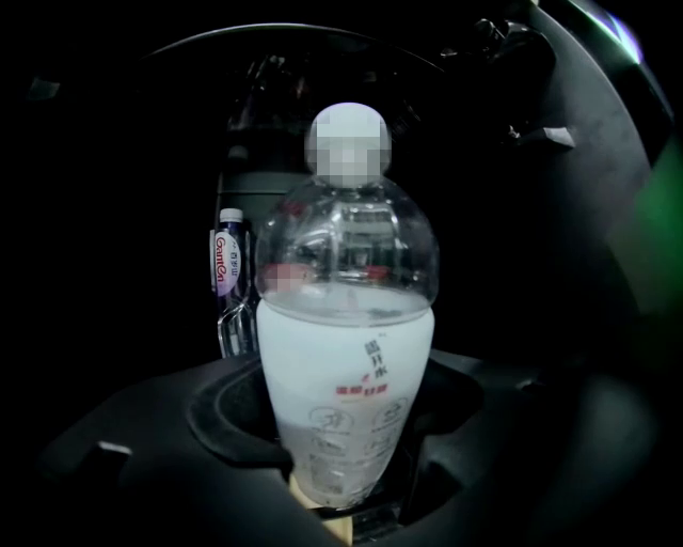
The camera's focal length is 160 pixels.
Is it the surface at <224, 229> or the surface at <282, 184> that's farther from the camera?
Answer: the surface at <282, 184>
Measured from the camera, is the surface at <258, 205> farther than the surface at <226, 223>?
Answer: yes
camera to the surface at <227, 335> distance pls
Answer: 19.7 centimeters
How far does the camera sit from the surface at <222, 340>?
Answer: 19.4 centimeters
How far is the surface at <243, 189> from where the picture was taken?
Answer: 21.7 centimeters
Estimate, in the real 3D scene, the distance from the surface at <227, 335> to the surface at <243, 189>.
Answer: 22.6 centimeters
